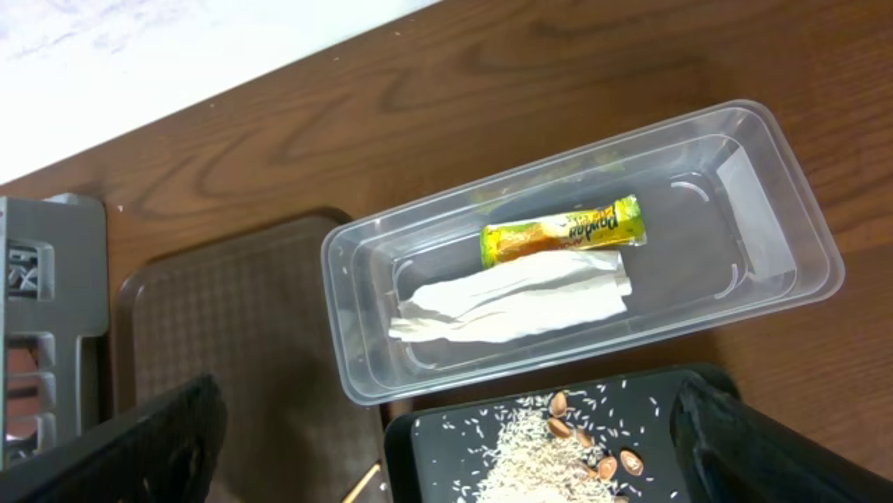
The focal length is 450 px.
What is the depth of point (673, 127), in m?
0.31
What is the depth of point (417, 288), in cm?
41.6
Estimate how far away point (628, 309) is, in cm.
36.5
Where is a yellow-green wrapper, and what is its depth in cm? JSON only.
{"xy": [606, 225], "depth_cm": 36.4}
